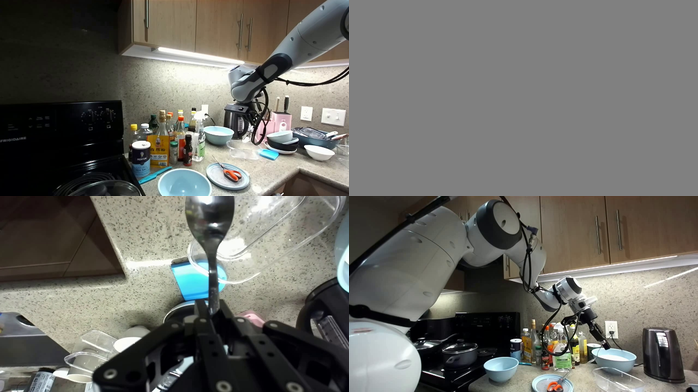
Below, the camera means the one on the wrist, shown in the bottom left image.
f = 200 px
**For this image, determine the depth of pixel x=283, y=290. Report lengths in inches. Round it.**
around 18 in

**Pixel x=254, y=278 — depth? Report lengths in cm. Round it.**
around 42 cm

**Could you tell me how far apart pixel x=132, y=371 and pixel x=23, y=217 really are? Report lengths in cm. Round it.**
around 97 cm

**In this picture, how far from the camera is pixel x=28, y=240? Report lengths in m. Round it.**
around 0.66 m

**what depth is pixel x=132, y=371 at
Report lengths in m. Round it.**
around 0.09 m

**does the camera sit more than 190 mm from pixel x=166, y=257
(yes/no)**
yes

